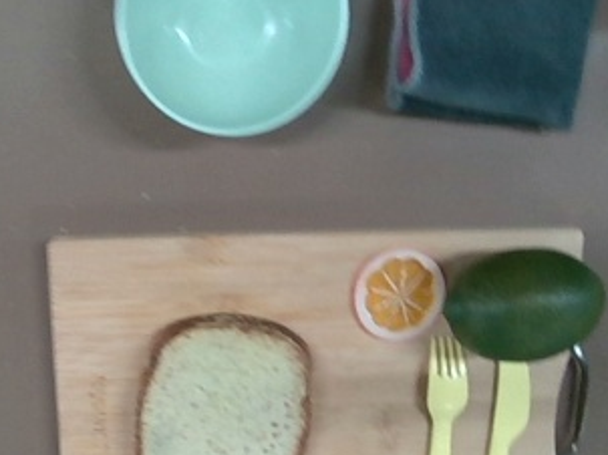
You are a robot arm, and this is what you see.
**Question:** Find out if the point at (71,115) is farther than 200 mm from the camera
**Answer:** Yep

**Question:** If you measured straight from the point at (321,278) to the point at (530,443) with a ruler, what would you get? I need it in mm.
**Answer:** Roughly 183 mm

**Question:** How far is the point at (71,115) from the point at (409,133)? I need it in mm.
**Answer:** Roughly 204 mm

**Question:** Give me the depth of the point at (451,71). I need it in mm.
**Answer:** Roughly 461 mm

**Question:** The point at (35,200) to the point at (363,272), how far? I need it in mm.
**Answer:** Roughly 205 mm

